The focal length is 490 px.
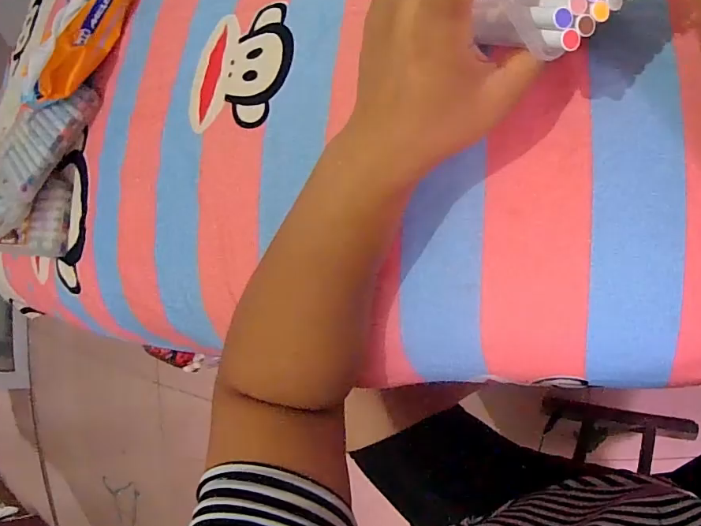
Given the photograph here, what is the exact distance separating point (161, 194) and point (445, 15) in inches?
12.13

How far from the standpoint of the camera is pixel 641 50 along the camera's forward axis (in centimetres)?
21.9

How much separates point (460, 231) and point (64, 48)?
45.6 cm

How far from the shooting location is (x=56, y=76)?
0.426 metres

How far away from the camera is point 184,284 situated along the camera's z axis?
1.310 feet

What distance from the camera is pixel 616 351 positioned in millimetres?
249

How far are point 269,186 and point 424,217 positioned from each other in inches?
4.97

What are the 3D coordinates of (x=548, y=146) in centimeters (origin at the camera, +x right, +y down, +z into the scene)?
(11.0, -6.5, 25.0)

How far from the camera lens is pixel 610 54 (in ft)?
0.748

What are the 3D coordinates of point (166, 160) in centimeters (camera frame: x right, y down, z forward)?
(-16.4, -8.2, 39.7)

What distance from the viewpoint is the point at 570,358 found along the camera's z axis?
0.875 ft

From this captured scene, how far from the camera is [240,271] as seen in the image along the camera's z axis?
0.373m

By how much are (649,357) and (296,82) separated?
30.6 centimetres

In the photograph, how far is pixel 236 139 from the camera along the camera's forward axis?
364 millimetres

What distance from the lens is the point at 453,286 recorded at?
285mm

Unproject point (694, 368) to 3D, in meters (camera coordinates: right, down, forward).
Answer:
(0.196, 0.070, 0.230)
